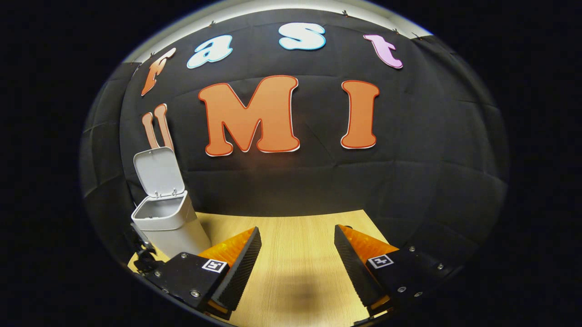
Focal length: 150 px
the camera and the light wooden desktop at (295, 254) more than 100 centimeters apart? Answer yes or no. no
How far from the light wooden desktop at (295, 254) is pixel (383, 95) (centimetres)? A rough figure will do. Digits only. 77
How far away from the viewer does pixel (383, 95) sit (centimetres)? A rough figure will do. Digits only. 41
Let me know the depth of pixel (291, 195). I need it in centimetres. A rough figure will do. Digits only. 61
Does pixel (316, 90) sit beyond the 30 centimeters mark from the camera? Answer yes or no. yes
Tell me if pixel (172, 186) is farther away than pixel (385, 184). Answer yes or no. no
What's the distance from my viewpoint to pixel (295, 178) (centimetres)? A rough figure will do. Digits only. 57
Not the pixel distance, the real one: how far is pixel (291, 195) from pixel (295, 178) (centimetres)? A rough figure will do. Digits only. 10
